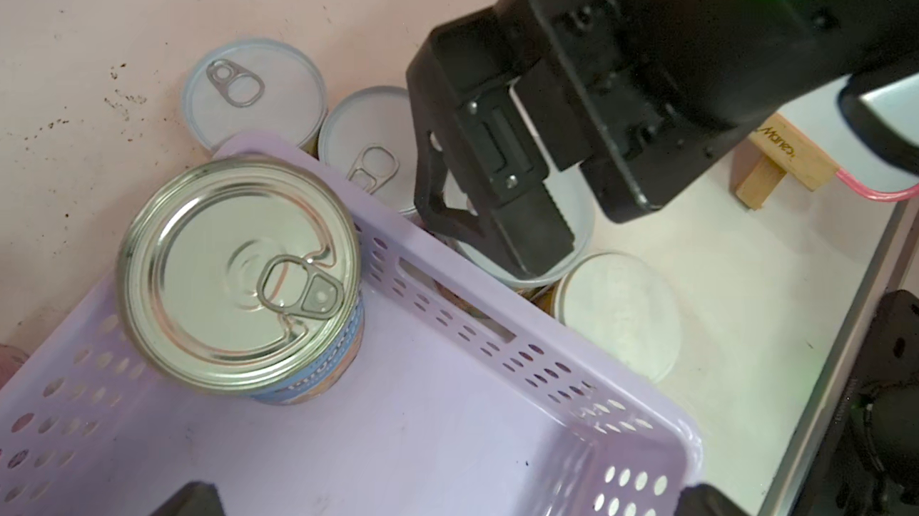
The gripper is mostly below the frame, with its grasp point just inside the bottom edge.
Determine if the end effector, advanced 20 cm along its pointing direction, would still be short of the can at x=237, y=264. no
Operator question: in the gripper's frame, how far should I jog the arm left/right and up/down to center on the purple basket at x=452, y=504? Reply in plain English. Go 0.3 cm right and 15.0 cm down.
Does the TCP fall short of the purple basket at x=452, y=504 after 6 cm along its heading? yes
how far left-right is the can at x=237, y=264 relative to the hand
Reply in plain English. Roughly 7.8 cm left for the can at x=237, y=264.
